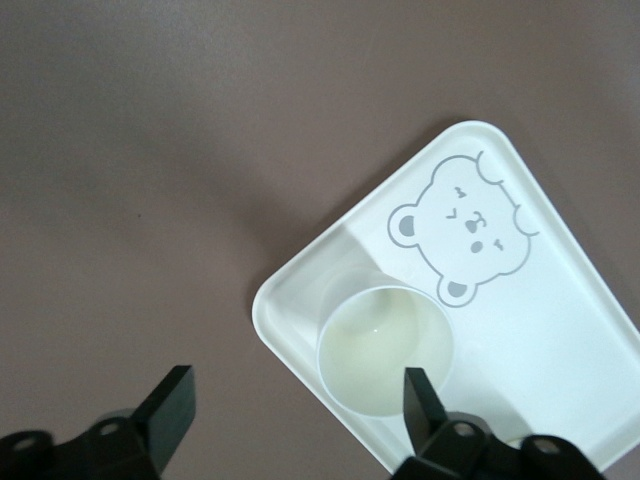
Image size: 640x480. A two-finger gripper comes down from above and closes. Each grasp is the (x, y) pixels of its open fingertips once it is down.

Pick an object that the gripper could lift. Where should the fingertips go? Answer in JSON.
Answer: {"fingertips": [[312, 373], [436, 291]]}

